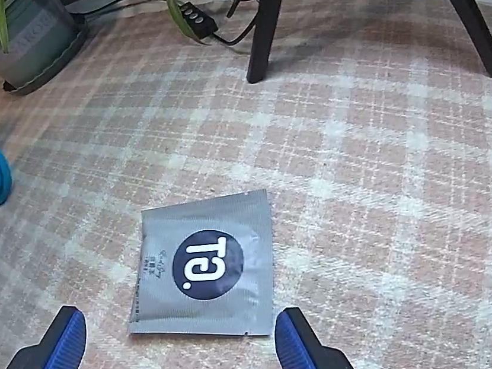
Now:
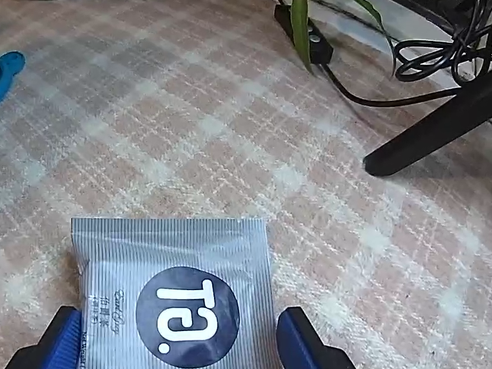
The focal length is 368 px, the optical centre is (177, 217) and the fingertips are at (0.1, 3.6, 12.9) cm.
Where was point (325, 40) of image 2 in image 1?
[208, 16]
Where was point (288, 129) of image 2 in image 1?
[195, 88]
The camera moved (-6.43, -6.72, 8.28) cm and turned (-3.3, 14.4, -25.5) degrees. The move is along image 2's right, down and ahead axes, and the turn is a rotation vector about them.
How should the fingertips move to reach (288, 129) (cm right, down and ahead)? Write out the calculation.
Match in image 1: (195, 88)
Lens distortion: small
Without the rotation = (195, 88) rotated by (3.3, -14.4, 25.5) degrees = (164, 65)
Shift in x = 164 − 288 = -124 px
Pixels from centre = 164 − 177 = -13 px
Depth = (focal length × move right − pixels from centre × move ahead) / shift = (368 × (-6.43) − (-13) × 8.28) / (-124) = (-2366.24 − (-107.64)) / (-124) = -2258.6 / (-124) = 18.2 cm
Right of the camera ≈ 5.8 cm
Down from the camera ≈ -4.6 cm
From the fingertips = (right, down, depth) − fingertips = (5.8, -4.6, 18.2) − (0.1, 3.6, 12.9) = (5.7, -8.2, 5.3) cm
Between the fingers? no
